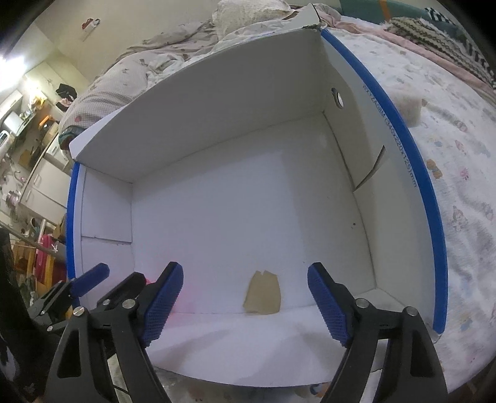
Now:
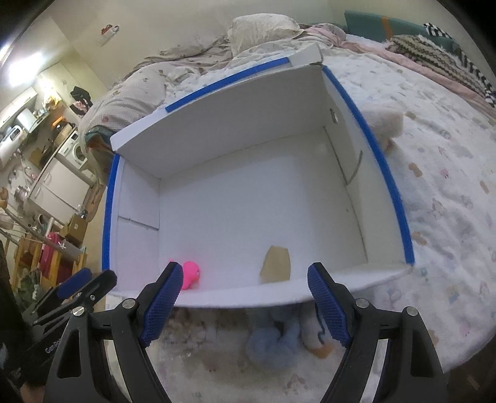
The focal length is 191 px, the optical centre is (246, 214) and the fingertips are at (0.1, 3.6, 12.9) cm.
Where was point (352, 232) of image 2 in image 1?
[359, 251]
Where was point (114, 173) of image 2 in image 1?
[74, 185]
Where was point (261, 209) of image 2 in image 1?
[244, 221]
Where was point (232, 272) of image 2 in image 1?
[212, 299]
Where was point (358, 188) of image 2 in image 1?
[372, 190]
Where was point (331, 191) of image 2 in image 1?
[334, 197]
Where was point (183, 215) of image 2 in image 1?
[155, 227]
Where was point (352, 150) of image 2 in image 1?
[365, 138]
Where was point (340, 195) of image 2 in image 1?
[346, 203]
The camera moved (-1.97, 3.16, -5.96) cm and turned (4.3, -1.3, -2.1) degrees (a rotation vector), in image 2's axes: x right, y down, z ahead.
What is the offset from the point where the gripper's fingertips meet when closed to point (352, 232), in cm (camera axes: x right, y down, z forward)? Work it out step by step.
Match in image 1: (359, 251)
Lens distortion: too large to triangulate
Estimated depth: about 21.9 cm
Right of the camera: about 13.5 cm
Down from the camera: about 2.2 cm
From the fingertips = (right, down, depth) - fingertips = (13.5, 2.2, 21.9) - (0.1, 3.6, 12.9) = (13.4, -1.4, 9.0) cm
Between the fingers? no
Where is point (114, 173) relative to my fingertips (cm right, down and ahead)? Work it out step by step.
Match in image 1: (74, 185)
Lens distortion: too large to triangulate
Estimated depth: about 24.8 cm
Right of the camera: about -21.2 cm
Down from the camera: about -6.6 cm
From the fingertips = (right, down, depth) - fingertips = (-21.2, -6.6, 24.8) - (0.1, 3.6, 12.9) = (-21.3, -10.2, 11.9) cm
Between the fingers? no
